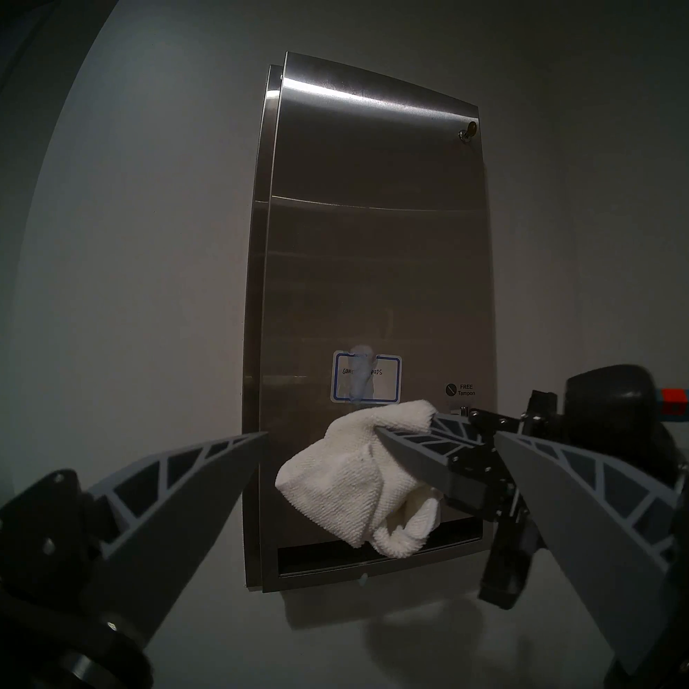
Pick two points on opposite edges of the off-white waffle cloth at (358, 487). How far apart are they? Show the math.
Physical span: about 9.0 cm
Edges: (354, 411), (362, 545)
Span in pixels = sqrt((362 - 354)^2 + (545 - 411)^2) = 134 px
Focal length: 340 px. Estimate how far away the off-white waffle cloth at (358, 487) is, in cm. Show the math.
Distance = focal length * physical span / span in pixels = 340 * 9.0 / 134 = 22.8 cm
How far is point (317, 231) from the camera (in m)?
0.39
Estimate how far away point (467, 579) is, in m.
0.49
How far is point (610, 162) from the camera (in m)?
0.56
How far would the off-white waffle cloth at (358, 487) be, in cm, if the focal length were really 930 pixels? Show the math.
Distance = focal length * physical span / span in pixels = 930 * 9.0 / 134 = 62.5 cm
